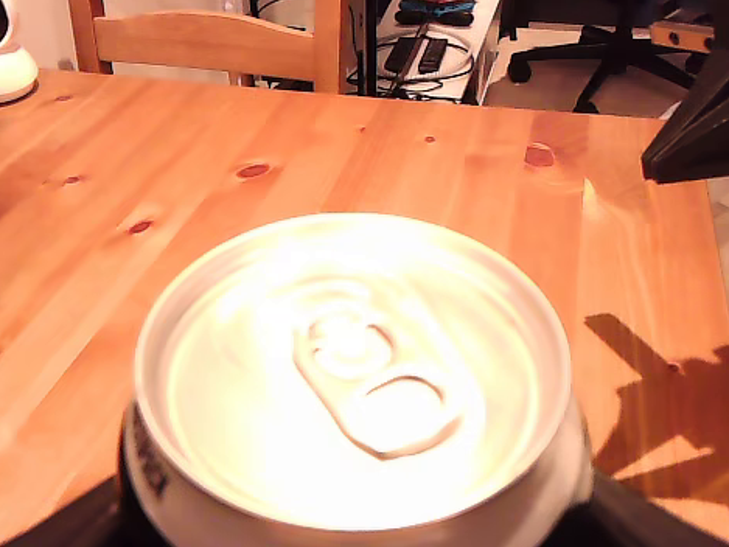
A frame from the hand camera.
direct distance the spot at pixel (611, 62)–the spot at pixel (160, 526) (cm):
261
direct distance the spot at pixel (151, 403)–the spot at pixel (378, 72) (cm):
157
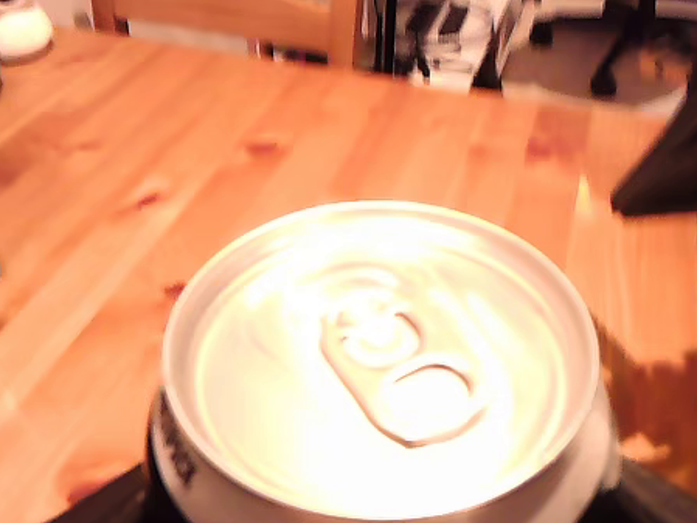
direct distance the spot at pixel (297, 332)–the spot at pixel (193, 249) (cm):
42
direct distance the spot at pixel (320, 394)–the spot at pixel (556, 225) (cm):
47
